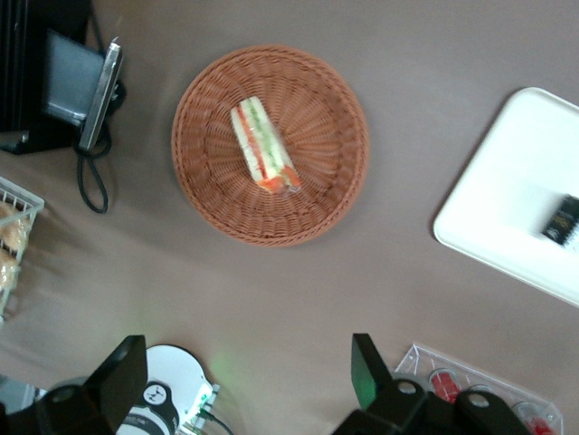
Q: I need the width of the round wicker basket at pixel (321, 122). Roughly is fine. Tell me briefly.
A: Approximately 11 in.
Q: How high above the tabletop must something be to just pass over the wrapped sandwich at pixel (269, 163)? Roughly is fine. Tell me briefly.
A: It reaches 5 in.
